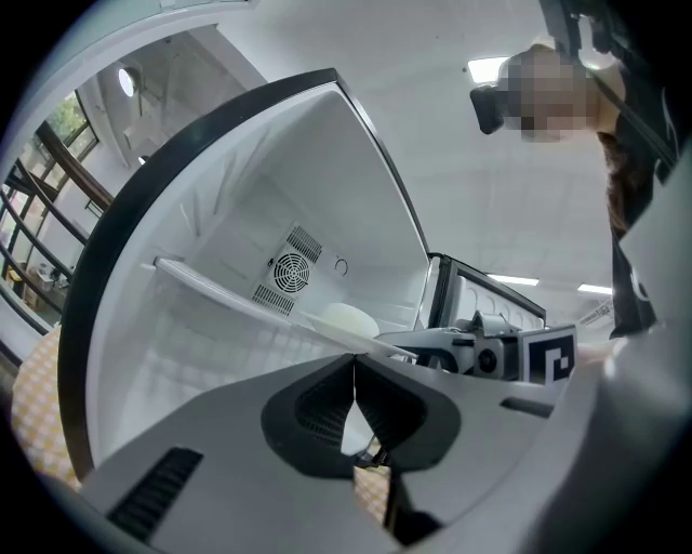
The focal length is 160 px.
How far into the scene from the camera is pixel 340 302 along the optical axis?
0.432 m

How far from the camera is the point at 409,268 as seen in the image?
36.8 cm

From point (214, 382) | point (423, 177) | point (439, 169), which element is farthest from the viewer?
point (423, 177)

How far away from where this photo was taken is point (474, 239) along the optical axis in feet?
9.357

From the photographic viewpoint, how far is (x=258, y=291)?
0.911 feet

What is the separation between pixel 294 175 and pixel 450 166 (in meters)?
2.808

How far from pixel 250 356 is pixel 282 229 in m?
0.256

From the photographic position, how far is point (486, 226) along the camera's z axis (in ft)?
8.168

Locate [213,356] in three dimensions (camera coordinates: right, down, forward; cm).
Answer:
(-23.0, 13.7, 21.8)

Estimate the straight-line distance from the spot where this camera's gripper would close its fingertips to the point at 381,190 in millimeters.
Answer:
226

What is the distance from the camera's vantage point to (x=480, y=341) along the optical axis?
0.347 ft

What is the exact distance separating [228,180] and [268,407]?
0.176 metres

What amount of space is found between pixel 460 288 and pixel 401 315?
138mm

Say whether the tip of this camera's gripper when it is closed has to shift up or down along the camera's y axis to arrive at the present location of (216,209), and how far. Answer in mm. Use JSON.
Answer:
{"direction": "up", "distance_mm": 142}

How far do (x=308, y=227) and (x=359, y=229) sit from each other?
113 mm

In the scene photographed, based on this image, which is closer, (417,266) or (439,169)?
(417,266)

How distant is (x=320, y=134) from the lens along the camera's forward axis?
0.171 meters

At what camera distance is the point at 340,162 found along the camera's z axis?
207 millimetres

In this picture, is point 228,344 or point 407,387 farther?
point 228,344

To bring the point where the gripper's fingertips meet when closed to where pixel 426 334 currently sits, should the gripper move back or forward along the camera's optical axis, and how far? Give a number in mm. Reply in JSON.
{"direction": "forward", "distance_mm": 48}

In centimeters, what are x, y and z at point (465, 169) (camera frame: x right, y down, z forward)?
(177.7, -161.9, 187.9)

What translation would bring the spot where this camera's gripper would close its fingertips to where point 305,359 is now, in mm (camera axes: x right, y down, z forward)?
(-109, 147, 253)

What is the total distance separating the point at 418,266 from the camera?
1.162 feet

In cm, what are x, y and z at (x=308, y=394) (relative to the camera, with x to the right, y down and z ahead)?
(-1.7, 5.3, 6.3)

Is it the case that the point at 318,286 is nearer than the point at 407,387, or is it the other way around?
the point at 407,387

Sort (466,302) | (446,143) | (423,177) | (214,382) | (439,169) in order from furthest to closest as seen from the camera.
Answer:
(423,177) > (439,169) > (446,143) > (466,302) > (214,382)

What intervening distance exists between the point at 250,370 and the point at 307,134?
15.98 inches
